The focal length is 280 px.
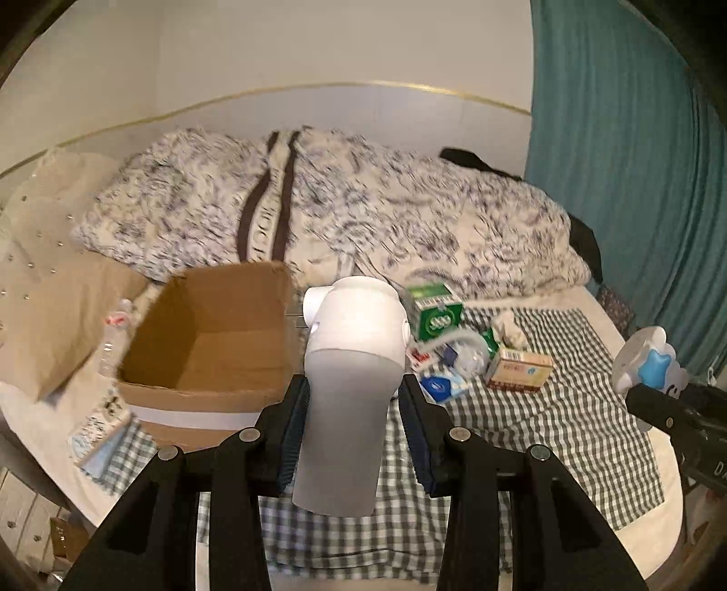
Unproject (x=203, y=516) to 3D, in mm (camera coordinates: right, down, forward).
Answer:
(-150, 206, 193)

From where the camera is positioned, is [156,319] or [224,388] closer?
[156,319]

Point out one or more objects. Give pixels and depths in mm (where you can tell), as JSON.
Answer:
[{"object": "green carton", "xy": [434, 312], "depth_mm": 481}, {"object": "patterned duvet", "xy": [364, 214], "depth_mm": 603}, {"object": "teal curtain", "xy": [627, 159]}, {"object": "open cardboard box", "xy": [205, 346], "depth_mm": 480}, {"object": "checked cloth", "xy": [568, 409], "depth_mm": 355}, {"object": "blue packet", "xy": [443, 387], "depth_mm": 407}]

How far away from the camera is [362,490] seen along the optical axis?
0.091 meters

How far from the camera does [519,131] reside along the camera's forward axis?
3.042ft

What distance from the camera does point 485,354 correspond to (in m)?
0.439

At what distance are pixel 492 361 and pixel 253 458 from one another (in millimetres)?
436

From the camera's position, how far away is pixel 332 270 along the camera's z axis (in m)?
0.573

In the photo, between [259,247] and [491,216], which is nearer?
[259,247]

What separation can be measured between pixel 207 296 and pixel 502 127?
4.363ft

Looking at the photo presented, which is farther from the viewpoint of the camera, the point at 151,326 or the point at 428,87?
the point at 428,87

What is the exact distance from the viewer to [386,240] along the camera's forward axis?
1.926 feet

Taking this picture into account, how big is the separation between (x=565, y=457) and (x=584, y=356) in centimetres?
26.5

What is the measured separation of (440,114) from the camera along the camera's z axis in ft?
3.191

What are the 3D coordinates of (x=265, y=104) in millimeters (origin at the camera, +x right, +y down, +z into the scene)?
(-429, -1005, 1043)

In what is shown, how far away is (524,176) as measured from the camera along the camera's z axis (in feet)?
3.461

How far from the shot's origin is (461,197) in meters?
0.686

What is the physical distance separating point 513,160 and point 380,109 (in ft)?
2.144
